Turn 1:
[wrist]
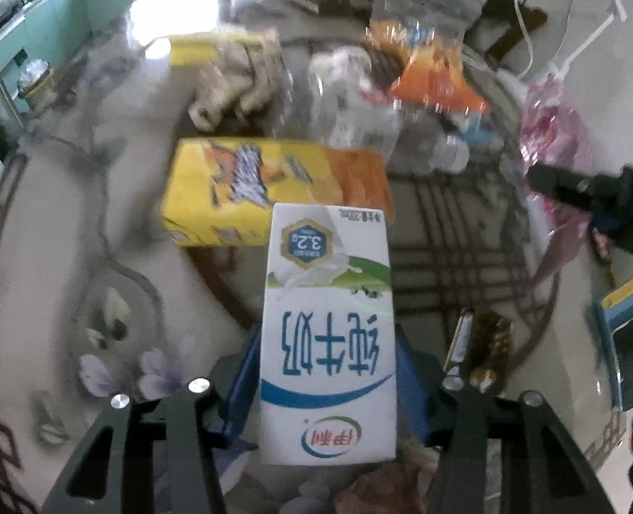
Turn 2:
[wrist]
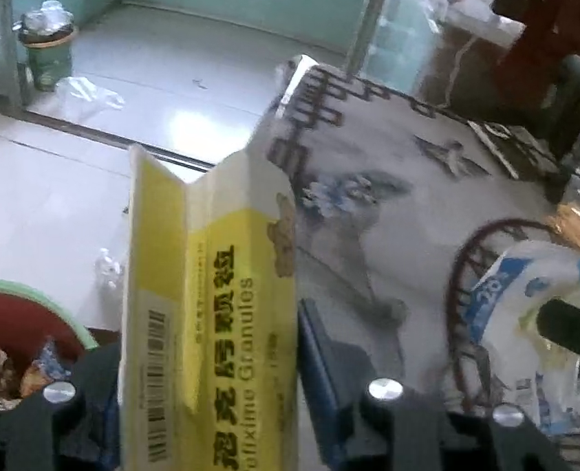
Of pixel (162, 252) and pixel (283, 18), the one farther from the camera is pixel (283, 18).
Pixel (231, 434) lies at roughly 9 cm from the camera.
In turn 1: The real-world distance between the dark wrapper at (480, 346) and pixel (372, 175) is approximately 14 cm.
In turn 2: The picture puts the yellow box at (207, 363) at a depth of 9 cm.
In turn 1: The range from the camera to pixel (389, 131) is 18 cm.
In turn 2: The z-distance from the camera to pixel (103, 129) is 153 cm.
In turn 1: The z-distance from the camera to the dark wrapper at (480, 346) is 17 cm.
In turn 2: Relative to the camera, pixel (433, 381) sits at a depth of 34 cm.
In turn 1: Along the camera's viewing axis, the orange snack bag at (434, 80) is 23 cm out.
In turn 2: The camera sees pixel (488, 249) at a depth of 48 cm.
